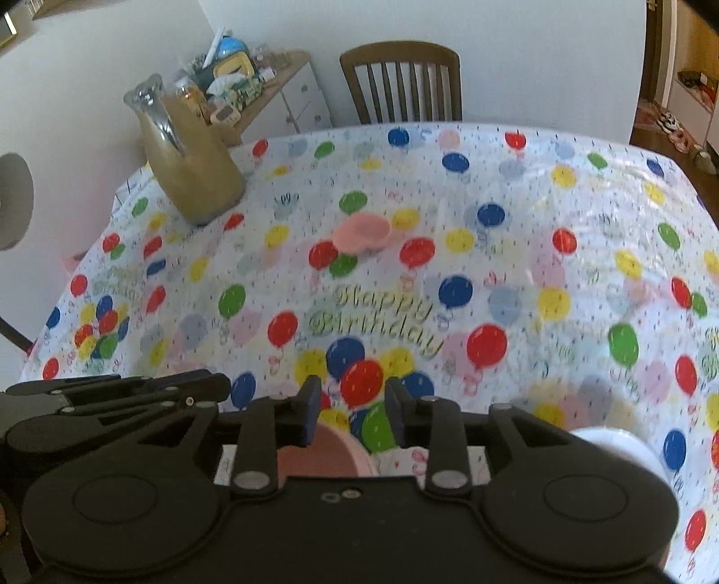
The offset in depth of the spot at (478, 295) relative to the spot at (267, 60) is -602 millimeters.
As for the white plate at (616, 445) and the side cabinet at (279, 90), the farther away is the side cabinet.
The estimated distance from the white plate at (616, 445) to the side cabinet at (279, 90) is 1132 millimeters.
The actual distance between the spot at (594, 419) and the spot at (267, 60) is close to 1360 millimeters.
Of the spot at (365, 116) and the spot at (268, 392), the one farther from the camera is the spot at (365, 116).
